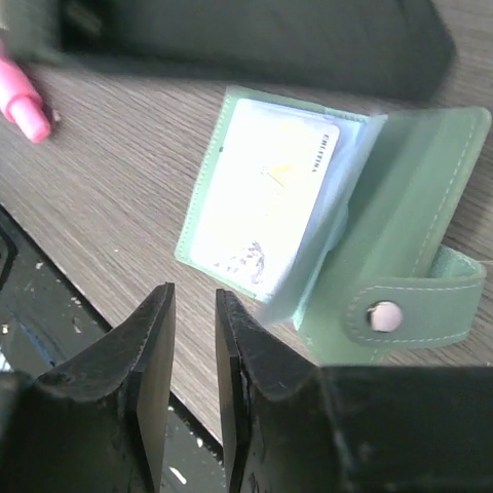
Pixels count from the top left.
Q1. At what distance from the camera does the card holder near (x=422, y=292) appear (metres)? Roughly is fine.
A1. 0.14

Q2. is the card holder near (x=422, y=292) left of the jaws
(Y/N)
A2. N

